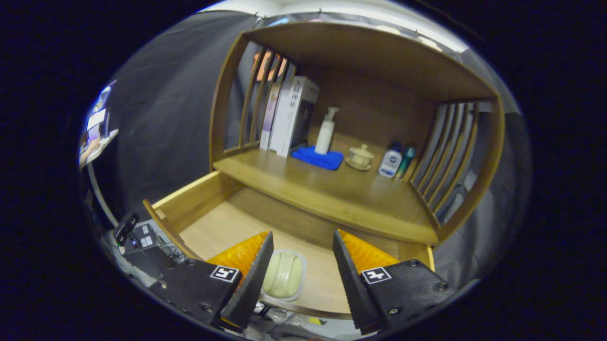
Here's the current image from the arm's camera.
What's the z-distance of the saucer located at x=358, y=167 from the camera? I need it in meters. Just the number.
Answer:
0.456
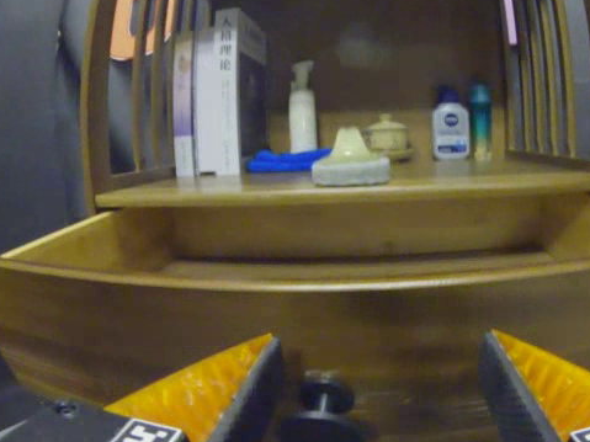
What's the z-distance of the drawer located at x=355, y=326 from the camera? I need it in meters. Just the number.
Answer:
0.160
